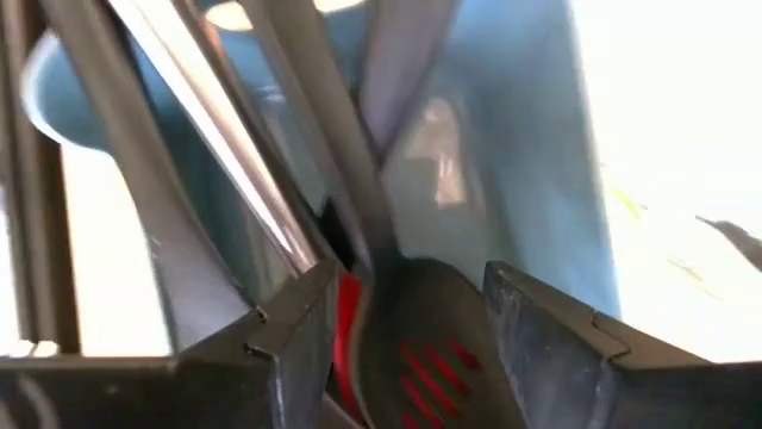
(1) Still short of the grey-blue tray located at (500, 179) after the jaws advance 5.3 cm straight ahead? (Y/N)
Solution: Y
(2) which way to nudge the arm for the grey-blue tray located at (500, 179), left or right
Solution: right
